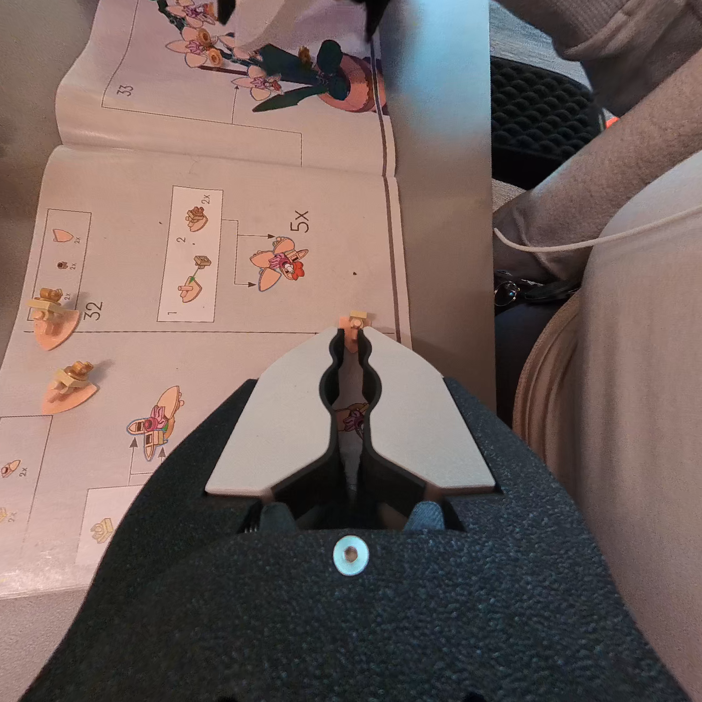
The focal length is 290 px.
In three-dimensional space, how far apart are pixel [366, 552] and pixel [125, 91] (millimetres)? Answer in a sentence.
A straight line from pixel [366, 552] to pixel [125, 91] would be 239 mm long.
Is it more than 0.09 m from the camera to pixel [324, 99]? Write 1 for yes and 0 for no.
1
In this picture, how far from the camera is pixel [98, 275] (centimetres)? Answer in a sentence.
In this image, the depth of pixel [98, 275] is roughly 13.7 cm.
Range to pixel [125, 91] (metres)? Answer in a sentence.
The camera is separated from pixel [125, 91] by 0.158 m.
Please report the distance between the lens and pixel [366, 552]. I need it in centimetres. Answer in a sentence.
In camera coordinates, pixel [366, 552] has a depth of 5.1 cm.
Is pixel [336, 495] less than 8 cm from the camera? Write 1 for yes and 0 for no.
0
